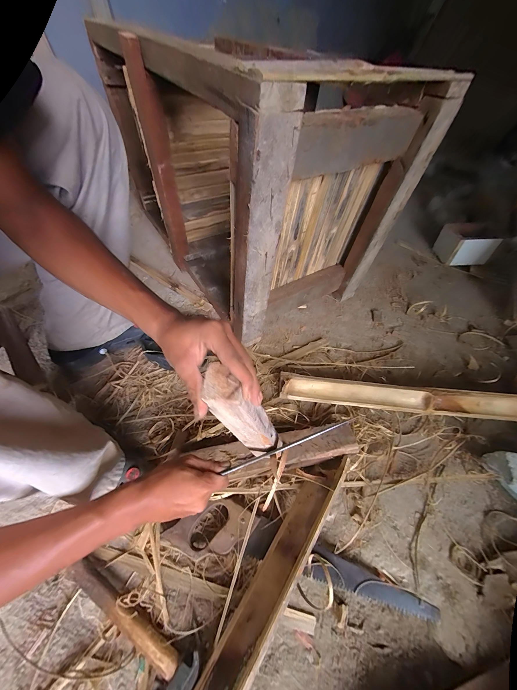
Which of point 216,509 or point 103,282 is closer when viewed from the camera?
point 103,282

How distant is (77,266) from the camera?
0.912 feet

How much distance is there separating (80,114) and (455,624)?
0.872 metres

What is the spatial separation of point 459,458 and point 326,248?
0.540 m

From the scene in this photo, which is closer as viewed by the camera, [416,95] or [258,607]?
[258,607]

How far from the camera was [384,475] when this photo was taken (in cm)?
44.5

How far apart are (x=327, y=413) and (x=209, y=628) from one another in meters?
0.384

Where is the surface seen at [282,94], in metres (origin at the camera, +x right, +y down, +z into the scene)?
(0.025, -0.260, 0.241)

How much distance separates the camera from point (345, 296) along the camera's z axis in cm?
70.5

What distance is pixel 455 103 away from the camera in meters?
0.390

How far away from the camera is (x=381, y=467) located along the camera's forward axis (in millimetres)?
452

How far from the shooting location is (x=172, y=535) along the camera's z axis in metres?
0.383

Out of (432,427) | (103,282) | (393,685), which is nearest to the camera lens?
(103,282)

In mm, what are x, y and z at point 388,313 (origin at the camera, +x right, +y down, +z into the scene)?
(399, -97, 712)

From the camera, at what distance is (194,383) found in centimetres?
24.7

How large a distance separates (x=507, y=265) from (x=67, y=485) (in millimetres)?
1485

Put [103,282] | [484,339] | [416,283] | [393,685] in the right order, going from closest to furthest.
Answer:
[103,282] < [393,685] < [484,339] < [416,283]

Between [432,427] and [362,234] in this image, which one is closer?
[432,427]

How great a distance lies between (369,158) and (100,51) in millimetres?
740

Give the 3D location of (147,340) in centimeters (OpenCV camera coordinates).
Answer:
(-27.9, -1.2, 58.4)

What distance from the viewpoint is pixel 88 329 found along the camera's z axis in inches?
19.06

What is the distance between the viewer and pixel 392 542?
1.273 ft

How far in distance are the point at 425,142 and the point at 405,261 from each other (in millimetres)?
501
